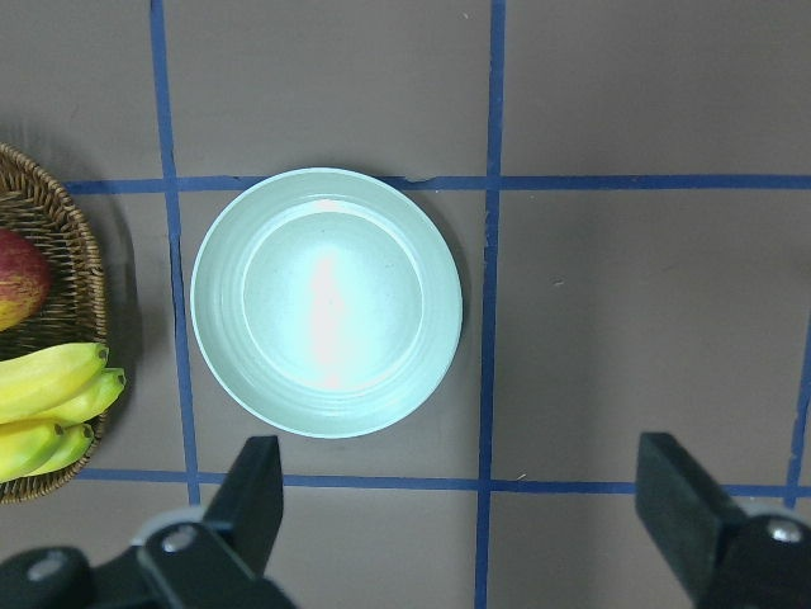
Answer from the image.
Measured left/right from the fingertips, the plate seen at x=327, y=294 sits 8.3 cm to the left.
